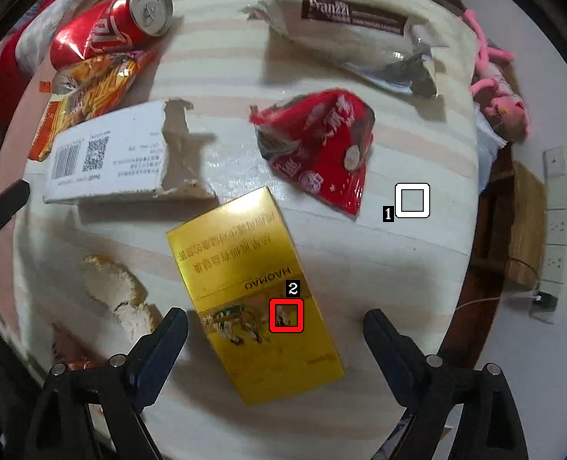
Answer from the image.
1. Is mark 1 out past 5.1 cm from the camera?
Yes.
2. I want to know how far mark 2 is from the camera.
Around 9.9 cm.
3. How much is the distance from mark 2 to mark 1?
Around 8.6 cm.
